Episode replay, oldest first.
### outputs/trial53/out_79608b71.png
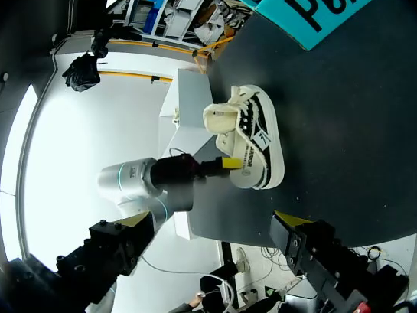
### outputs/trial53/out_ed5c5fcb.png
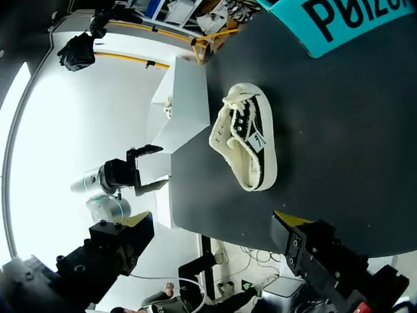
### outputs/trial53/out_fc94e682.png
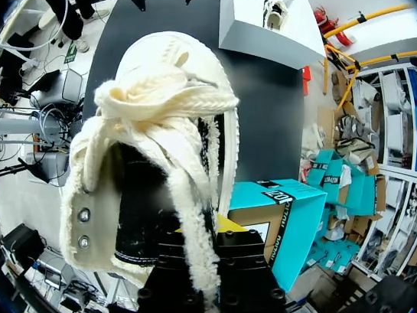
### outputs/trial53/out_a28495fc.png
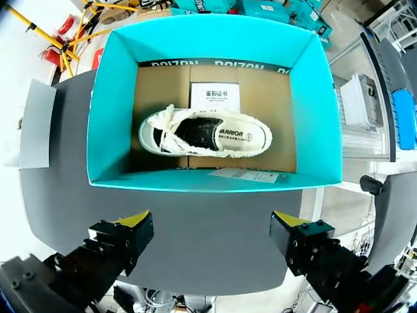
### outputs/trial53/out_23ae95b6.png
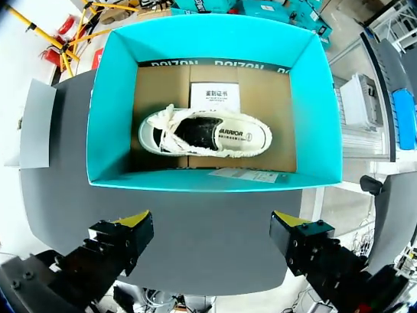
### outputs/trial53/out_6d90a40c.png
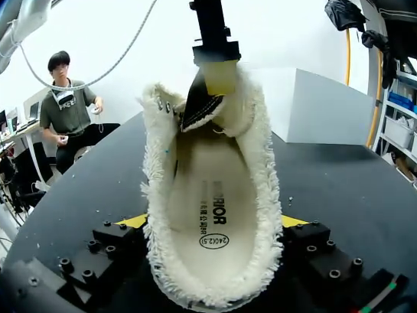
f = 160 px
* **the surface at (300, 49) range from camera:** 3.7 ft
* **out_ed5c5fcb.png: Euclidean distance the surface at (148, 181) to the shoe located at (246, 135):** 4.9 ft
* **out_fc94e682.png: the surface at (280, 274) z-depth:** 1.4 ft
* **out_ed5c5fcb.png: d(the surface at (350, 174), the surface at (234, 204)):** 1.0 ft
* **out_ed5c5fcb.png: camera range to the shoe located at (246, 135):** 1.0 ft
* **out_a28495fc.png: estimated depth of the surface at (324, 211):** 3.5 ft
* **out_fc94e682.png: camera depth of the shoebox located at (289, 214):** 1.5 ft
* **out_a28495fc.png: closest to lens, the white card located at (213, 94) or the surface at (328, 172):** the surface at (328, 172)
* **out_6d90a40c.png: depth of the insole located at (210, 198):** 0.4 ft
